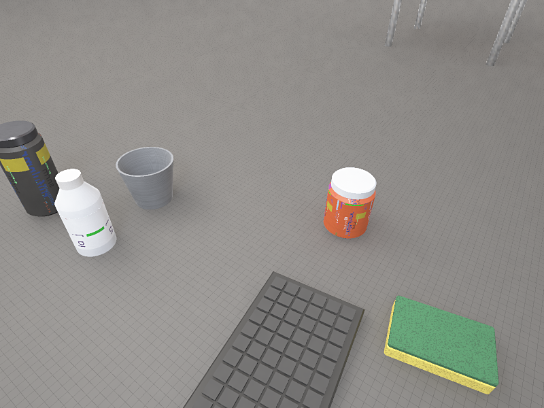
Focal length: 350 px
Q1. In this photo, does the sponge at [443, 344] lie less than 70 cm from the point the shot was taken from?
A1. yes

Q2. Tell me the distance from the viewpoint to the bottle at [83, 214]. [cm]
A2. 46.4 cm

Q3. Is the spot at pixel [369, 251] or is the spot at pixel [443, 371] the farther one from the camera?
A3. the spot at pixel [369, 251]

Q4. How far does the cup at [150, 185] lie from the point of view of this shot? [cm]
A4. 55.3 cm

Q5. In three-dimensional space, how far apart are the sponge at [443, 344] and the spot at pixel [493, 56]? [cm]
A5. 121.7 cm

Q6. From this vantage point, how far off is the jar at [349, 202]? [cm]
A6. 50.0 cm

